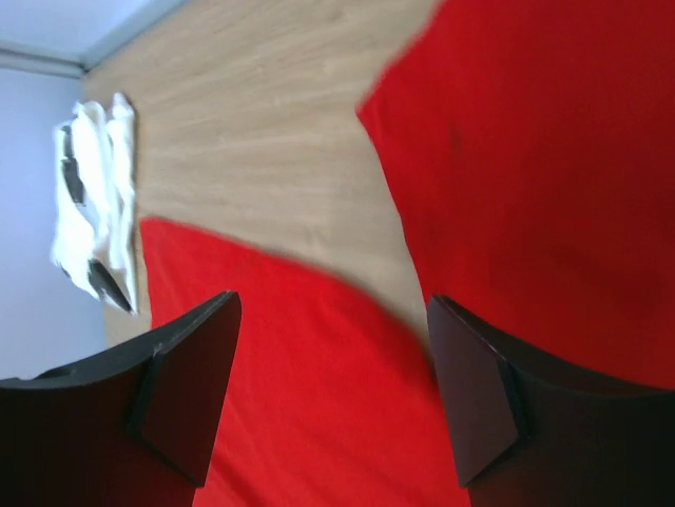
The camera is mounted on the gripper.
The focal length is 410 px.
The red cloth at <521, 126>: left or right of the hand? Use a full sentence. With respect to the fingers, the red cloth at <521, 126> is located on the right.
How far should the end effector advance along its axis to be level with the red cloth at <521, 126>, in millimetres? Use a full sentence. The fingertips would draw level with the red cloth at <521, 126> after a forward move of 43 mm.
